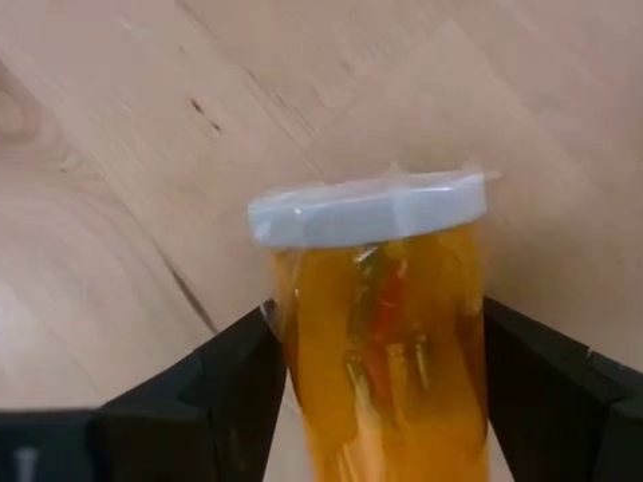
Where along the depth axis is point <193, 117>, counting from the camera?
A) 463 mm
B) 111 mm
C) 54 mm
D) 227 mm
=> B
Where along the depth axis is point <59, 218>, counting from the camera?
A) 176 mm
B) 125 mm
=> B
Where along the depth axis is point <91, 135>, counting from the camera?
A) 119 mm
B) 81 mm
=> A
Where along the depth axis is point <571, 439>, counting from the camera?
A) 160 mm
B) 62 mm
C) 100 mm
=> B
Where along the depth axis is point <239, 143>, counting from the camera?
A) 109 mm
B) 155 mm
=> A
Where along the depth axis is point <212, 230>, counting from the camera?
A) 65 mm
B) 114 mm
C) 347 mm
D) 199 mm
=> B
